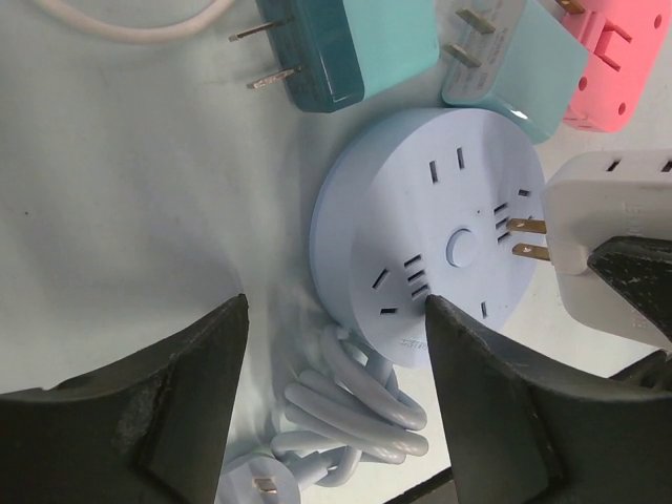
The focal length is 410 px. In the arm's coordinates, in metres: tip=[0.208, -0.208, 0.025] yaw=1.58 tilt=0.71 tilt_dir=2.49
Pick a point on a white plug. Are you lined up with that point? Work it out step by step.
White plug: at (603, 196)
Where the gripper would land if lowered straight down: (334, 304)
Offset right in the image ≈ 0.057 m
Offset up in the image ≈ 0.043 m
Image right, in the arm's axes = (cos(yaw), sin(yaw)) = (cos(1.58), sin(1.58)) = (-0.009, 1.000)
Image up, in the arm's axes = (-sin(yaw), cos(yaw)) = (-1.000, -0.009)
Move = offset right × image right + offset up × image up = 0.057 × (-0.009, 1.000) + 0.043 × (-1.000, -0.009) = (-0.044, 0.057) m
Goal = tip + move = (0.208, -0.208) + (-0.044, 0.057) = (0.164, -0.151) m
Distance to move = √((-0.044)² + 0.057²) = 0.072 m
Lined up (within 0.02 m)? 0.072 ≥ 0.02, so no
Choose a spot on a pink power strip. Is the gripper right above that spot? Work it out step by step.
Pink power strip: at (624, 32)
Where the gripper would land if lowered straight down: (334, 304)
Offset right in the image ≈ 0.147 m
Offset up in the image ≈ 0.099 m
Image right, in the arm's axes = (cos(yaw), sin(yaw)) = (cos(1.58), sin(1.58)) = (-0.009, 1.000)
Image up, in the arm's axes = (-sin(yaw), cos(yaw)) = (-1.000, -0.009)
Move = offset right × image right + offset up × image up = 0.147 × (-0.009, 1.000) + 0.099 × (-1.000, -0.009) = (-0.100, 0.146) m
Goal = tip + move = (0.208, -0.208) + (-0.100, 0.146) = (0.108, -0.062) m
Distance to move = √((-0.100)² + 0.146²) = 0.177 m
Lined up (within 0.02 m)? 0.177 ≥ 0.02, so no
